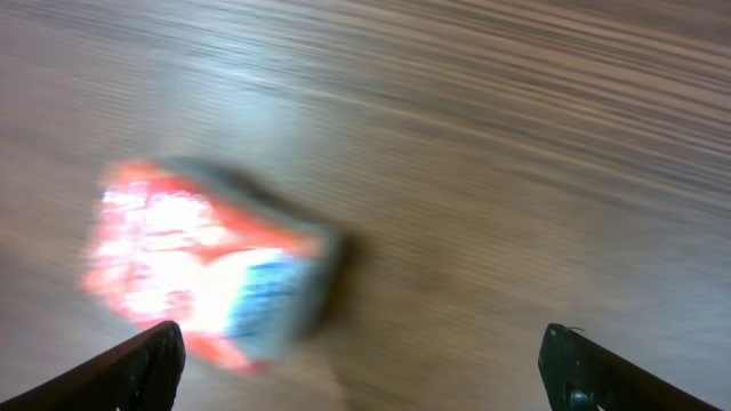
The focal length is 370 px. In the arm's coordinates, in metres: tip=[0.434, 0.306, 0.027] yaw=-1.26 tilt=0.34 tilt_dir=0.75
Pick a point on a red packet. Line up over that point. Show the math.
Red packet: at (209, 262)
Spot straight below the gripper: (377, 289)
Error right in the picture ≈ -0.064 m
Error up in the picture ≈ 0.007 m
Picture right, in the arm's axes = (cos(yaw), sin(yaw)) = (cos(-1.26), sin(-1.26)) = (0.306, -0.952)
Picture up, in the arm's axes = (-sin(yaw), cos(yaw)) = (0.952, 0.306)
Move = error right * picture right + error up * picture up = -0.064 * (0.306, -0.952) + 0.007 * (0.952, 0.306) = (-0.013, 0.063) m
Goal = tip + move = (0.434, 0.306) + (-0.013, 0.063) = (0.421, 0.369) m
Length of the move = sqrt((-0.013)^2 + 0.063^2) = 0.064 m
Lined up to begin with (within 0.02 m)? 0.064 >= 0.02, so no
